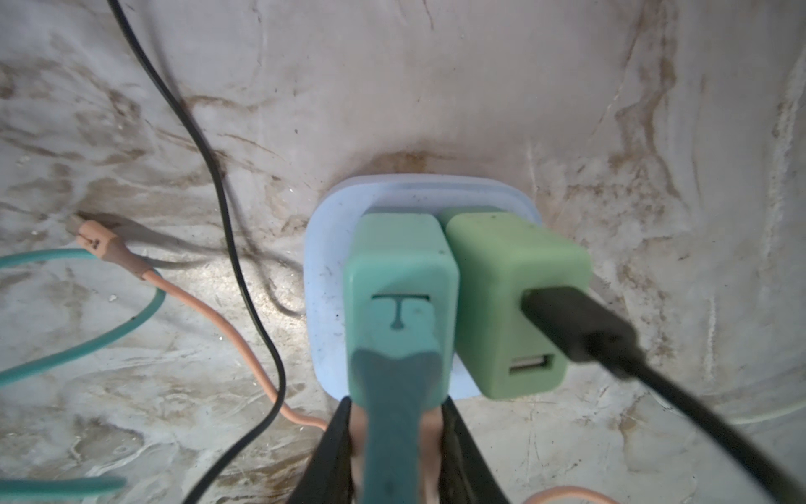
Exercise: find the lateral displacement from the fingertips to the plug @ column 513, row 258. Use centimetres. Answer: 2.6 cm to the right
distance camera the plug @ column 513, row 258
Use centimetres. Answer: 6.3 cm
